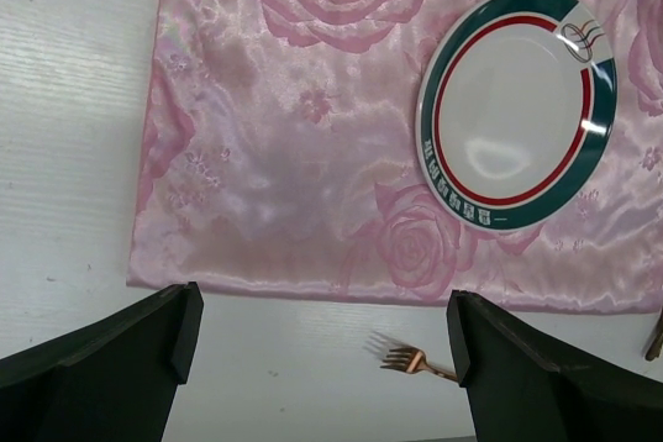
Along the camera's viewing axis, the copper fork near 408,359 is forty-seven centimetres out.
